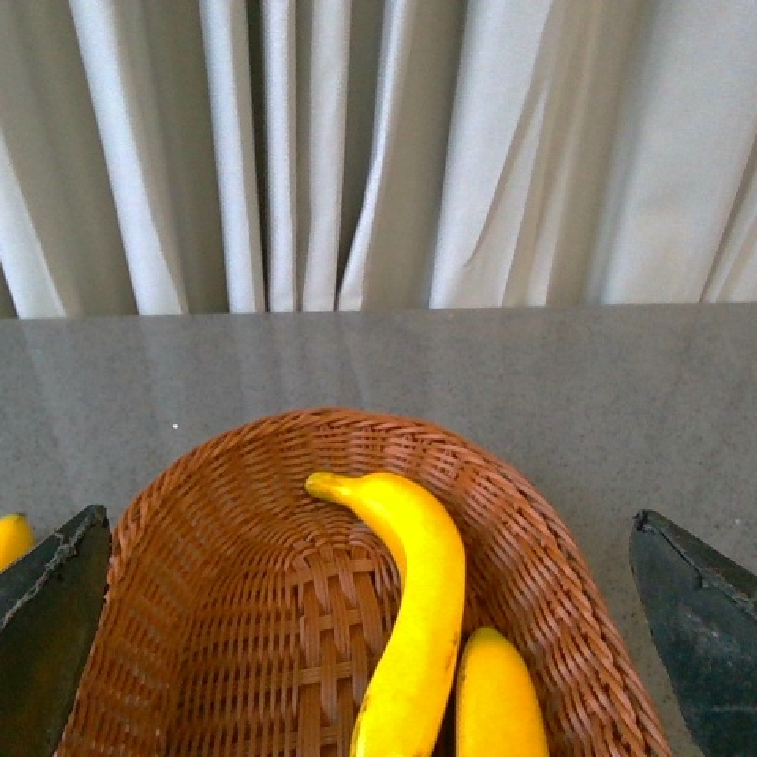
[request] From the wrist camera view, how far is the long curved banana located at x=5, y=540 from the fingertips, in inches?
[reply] Around 12.9in
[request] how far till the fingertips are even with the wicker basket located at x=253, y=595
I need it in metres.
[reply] Around 0.167m
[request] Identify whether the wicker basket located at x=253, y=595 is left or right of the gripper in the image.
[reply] Left
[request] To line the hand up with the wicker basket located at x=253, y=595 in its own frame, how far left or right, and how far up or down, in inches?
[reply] Left: 1.8in; down: 8.1in
